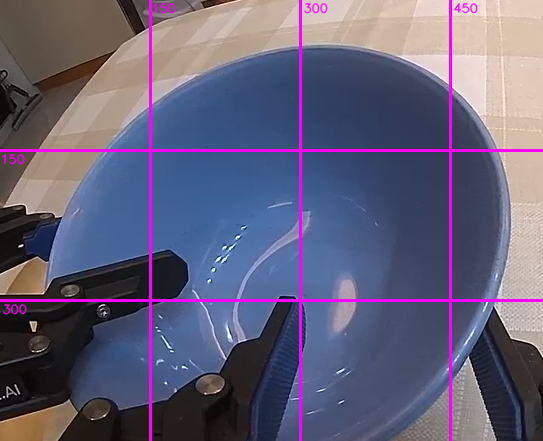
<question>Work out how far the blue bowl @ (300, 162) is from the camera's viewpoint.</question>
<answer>19.4 centimetres or so.</answer>
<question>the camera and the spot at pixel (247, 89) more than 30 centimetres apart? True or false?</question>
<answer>false</answer>
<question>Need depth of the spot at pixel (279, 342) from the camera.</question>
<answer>Around 10.1 centimetres.</answer>
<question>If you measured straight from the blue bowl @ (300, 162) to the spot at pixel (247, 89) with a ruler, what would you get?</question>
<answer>I'd say 4.4 centimetres.</answer>
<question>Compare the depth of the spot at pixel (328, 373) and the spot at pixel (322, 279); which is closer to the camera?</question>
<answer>Pretty sure it's the spot at pixel (328, 373).</answer>
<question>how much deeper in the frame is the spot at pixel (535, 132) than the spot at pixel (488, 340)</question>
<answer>My estimate is 13.0 centimetres.</answer>
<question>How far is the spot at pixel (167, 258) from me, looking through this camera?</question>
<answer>About 14.9 centimetres from the camera.</answer>
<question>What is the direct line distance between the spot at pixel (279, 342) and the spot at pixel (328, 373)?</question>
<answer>6.9 centimetres or so.</answer>
